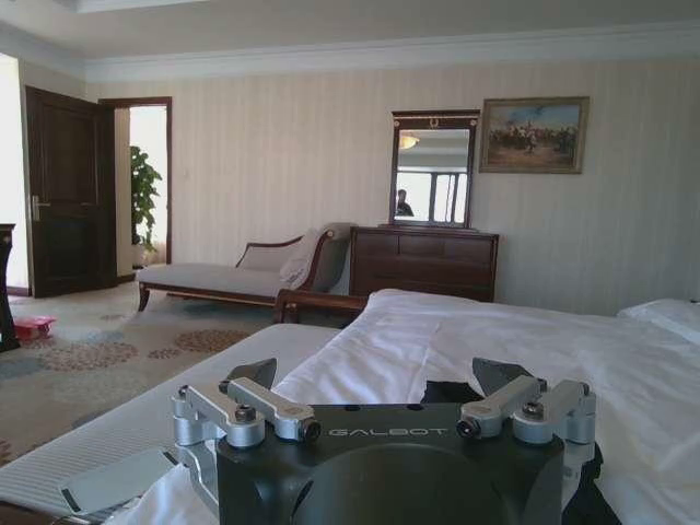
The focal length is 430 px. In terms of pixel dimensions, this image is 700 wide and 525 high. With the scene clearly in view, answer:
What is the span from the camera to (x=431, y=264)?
337.2cm

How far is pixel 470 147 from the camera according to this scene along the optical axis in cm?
362.9

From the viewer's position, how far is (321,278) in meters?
3.552

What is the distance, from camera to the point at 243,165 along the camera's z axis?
13.996 feet

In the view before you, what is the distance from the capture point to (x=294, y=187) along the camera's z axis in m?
4.141

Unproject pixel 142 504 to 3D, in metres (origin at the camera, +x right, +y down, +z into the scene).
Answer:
(-0.252, 0.285, 0.516)

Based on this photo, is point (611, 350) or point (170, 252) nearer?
point (611, 350)

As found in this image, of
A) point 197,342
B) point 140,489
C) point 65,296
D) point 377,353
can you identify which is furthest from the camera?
point 65,296

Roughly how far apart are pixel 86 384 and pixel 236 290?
1.452m

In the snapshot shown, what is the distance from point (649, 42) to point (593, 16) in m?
0.513

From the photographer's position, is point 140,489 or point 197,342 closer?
point 140,489

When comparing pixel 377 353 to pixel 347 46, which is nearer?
pixel 377 353

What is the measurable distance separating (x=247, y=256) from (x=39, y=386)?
222.1 centimetres

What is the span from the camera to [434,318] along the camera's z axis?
4.831ft

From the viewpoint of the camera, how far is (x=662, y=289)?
11.053 ft

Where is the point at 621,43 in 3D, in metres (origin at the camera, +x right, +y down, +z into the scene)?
(2.080, -1.734, 3.281)

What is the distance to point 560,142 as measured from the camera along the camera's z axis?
11.359ft

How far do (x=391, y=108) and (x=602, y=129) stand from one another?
1720 millimetres

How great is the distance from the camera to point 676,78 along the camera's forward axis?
10.534 feet

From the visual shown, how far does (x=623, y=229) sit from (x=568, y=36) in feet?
5.209

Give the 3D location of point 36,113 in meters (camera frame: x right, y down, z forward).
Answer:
(-2.971, -1.468, 4.034)

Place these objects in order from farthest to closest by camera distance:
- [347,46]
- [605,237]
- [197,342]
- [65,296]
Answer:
[65,296] → [347,46] → [605,237] → [197,342]

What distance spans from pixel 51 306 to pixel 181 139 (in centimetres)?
201.2
